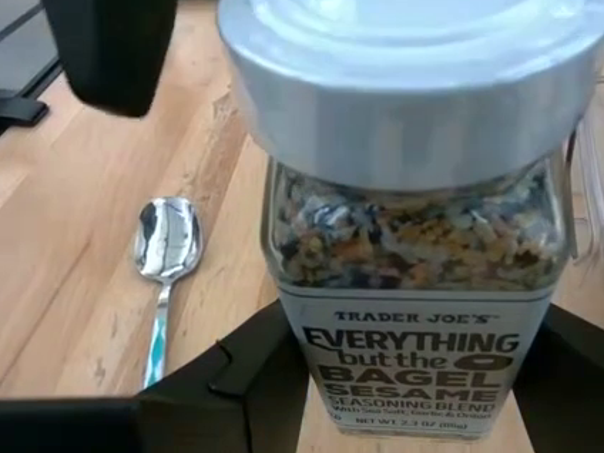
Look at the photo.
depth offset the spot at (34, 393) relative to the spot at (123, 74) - 16.0 cm.
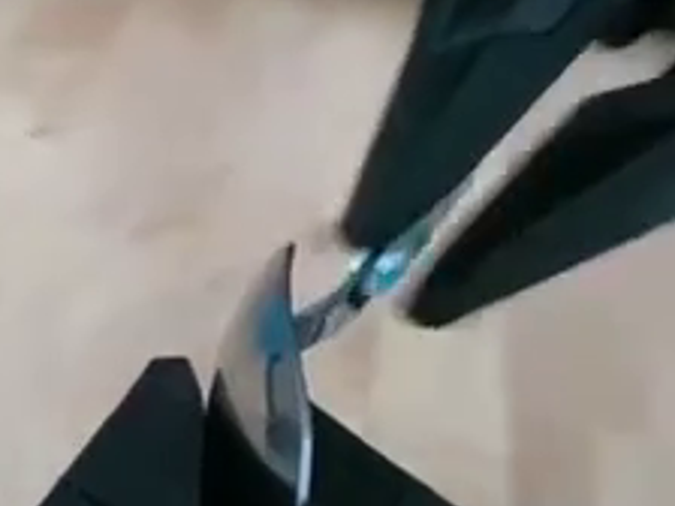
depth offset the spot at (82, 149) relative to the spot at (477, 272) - 25.9 cm.
